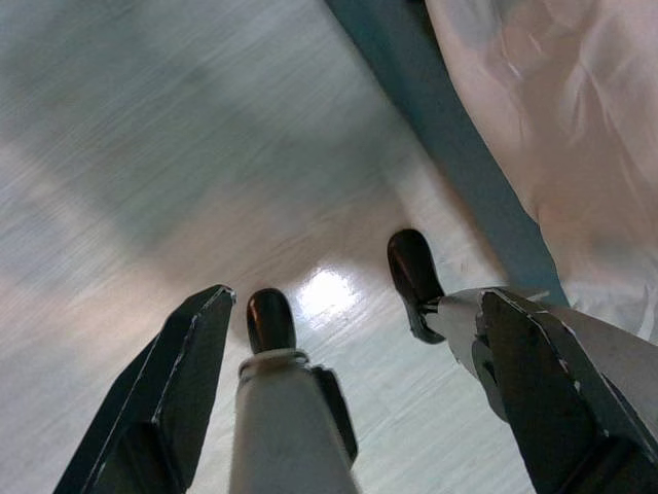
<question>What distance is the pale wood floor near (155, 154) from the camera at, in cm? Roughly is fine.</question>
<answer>Roughly 60 cm.</answer>
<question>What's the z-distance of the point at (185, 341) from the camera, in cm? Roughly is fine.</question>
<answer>About 8 cm.</answer>
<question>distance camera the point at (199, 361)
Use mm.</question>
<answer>Approximately 86 mm.</answer>
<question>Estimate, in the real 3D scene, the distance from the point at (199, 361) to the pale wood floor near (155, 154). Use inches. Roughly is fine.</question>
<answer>Roughly 23 in in a straight line.</answer>
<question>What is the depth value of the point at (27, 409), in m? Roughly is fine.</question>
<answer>About 0.60 m from the camera.</answer>
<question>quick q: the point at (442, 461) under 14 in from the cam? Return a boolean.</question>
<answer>false</answer>
